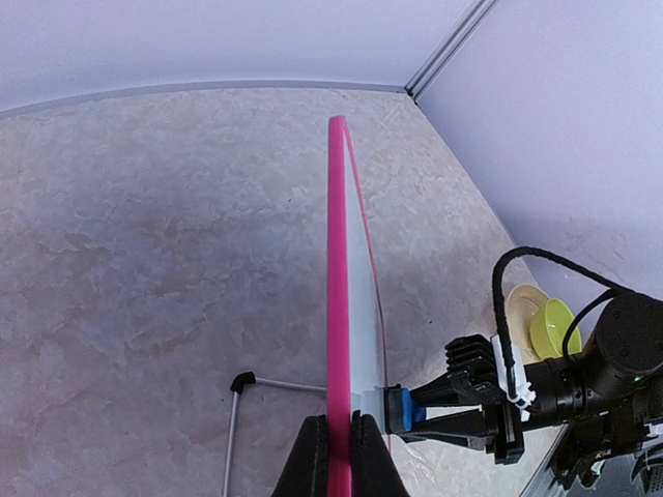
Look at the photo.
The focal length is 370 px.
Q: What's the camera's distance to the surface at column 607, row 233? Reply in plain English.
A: The camera is separated from the surface at column 607, row 233 by 55.4 centimetres.
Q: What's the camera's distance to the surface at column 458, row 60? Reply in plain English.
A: The camera is separated from the surface at column 458, row 60 by 70.1 centimetres.
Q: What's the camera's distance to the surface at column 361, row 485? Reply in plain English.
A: The camera is separated from the surface at column 361, row 485 by 6.4 centimetres.
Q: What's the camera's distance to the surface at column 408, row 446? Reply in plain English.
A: The camera is separated from the surface at column 408, row 446 by 34.7 centimetres.
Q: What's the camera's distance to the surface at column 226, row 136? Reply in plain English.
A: The camera is separated from the surface at column 226, row 136 by 44.3 centimetres.
